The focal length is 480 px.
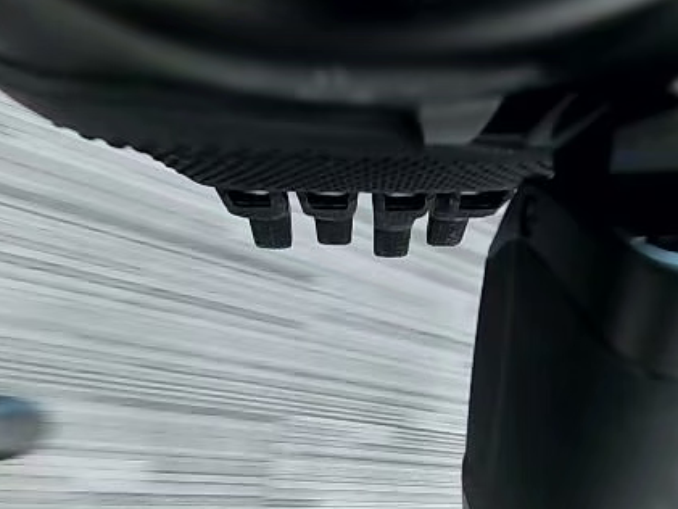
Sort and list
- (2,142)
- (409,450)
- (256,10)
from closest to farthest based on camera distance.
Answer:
(256,10) < (2,142) < (409,450)

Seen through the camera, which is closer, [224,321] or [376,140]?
[376,140]

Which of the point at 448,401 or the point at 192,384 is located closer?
the point at 192,384

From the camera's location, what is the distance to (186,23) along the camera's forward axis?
1.85 inches

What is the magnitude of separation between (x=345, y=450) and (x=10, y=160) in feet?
1.743

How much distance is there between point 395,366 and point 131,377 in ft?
1.240

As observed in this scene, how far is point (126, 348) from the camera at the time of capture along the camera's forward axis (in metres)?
0.553

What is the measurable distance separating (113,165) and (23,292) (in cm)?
16.8

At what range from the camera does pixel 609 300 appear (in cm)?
4.2

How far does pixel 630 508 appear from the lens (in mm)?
42

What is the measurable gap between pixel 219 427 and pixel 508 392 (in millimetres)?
601

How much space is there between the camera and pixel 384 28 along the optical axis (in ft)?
0.150

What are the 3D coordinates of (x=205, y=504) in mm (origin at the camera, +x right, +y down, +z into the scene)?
(-167, 310, 569)

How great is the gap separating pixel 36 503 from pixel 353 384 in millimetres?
402

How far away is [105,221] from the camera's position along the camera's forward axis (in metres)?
0.563

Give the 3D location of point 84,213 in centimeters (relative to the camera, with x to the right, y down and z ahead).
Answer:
(-27.6, -4.2, 55.4)

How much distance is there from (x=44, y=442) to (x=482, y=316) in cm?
58.0

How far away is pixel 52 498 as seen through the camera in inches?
19.49

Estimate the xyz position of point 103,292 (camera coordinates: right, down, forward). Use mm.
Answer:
(-261, 44, 550)

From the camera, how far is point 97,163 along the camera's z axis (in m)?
0.569

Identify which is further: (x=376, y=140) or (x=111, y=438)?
(x=111, y=438)

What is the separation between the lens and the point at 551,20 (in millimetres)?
44

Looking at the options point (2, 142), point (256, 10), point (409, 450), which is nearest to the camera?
point (256, 10)
